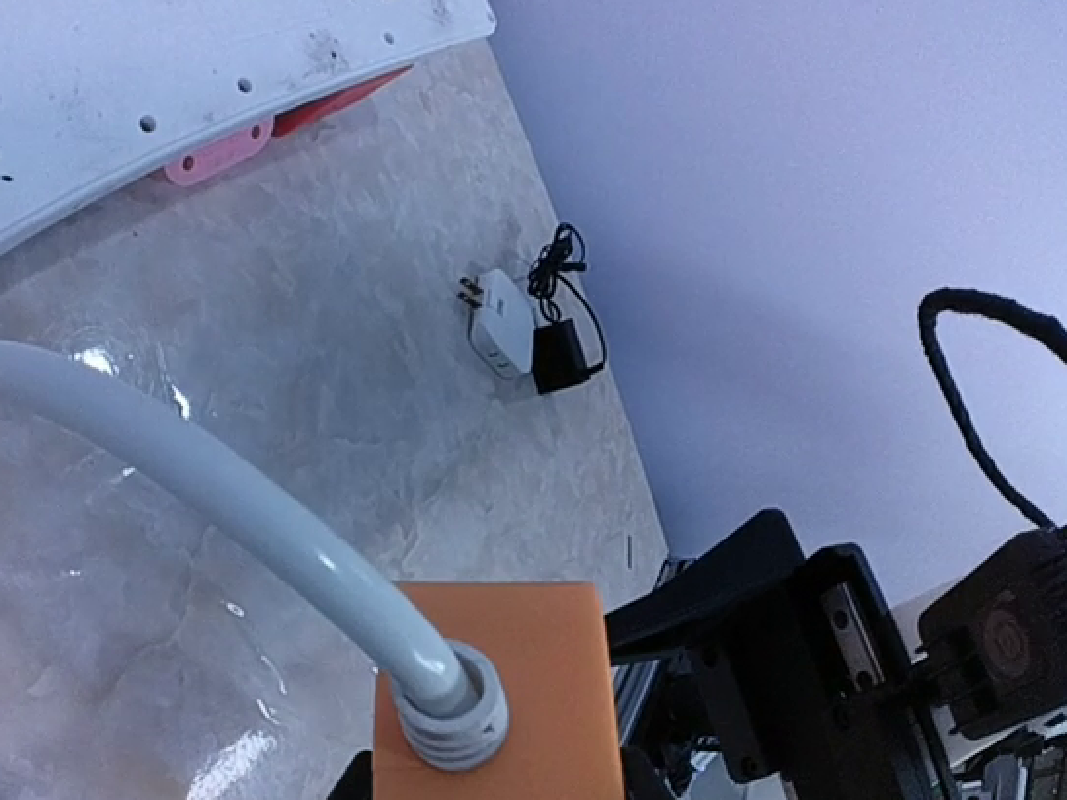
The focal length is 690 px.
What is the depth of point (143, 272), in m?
0.240
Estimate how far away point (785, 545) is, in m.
0.182
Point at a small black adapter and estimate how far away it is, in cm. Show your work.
Location: (560, 367)
Edge pixels: (546, 327), (567, 388)
Size in the image = sqrt((567 - 546)^2 + (388 - 327)^2) = 65 px
Real size ≈ 4.7 cm
Depth = focal length * real size / size in the image = 690 * 4.7 / 65 = 49.9 cm
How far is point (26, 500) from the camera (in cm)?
18.4
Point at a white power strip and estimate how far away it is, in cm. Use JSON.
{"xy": [24, 94], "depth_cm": 14.7}
